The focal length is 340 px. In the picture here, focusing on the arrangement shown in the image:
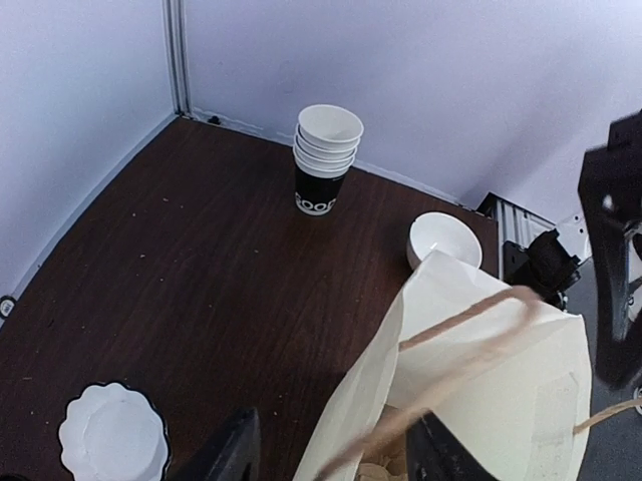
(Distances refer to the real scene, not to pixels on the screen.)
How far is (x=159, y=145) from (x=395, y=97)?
0.457m

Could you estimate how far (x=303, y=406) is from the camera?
37.0 centimetres

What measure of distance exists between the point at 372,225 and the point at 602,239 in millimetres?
453

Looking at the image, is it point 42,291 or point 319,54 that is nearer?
point 42,291

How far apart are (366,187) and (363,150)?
115mm

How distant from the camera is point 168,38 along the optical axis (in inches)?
20.99

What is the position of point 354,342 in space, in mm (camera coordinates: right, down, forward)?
(32, 119, 428)

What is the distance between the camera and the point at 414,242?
0.490m

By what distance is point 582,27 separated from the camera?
34.4 centimetres

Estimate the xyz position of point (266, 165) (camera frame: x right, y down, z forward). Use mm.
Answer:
(-115, -154, 591)

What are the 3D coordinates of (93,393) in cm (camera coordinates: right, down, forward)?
(-26.7, 16.1, 29.5)

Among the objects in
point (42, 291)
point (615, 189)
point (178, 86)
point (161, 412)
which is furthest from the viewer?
point (178, 86)

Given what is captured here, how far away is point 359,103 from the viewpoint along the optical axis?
588 millimetres

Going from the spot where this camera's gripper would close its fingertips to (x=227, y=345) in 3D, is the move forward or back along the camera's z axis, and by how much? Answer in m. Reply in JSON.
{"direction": "forward", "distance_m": 0.305}

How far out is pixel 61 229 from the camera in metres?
0.453

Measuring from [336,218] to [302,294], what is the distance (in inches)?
5.86

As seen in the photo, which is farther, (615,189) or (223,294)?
(223,294)

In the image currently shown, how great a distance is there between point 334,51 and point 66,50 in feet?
1.453

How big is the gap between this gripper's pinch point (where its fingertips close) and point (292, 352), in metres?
0.326

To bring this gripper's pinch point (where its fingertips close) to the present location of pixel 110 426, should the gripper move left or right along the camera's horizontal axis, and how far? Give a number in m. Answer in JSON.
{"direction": "left", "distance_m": 0.255}

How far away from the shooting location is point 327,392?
385 mm

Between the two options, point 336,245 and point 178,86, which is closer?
point 336,245

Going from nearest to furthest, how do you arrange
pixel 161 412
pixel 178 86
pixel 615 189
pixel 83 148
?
pixel 615 189 < pixel 161 412 < pixel 83 148 < pixel 178 86

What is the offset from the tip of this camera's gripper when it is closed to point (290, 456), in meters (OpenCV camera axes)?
(-0.046, 0.180, 0.240)

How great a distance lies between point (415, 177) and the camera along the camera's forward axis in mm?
680

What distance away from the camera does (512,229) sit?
606 mm

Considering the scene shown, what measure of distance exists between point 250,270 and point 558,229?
0.436 meters
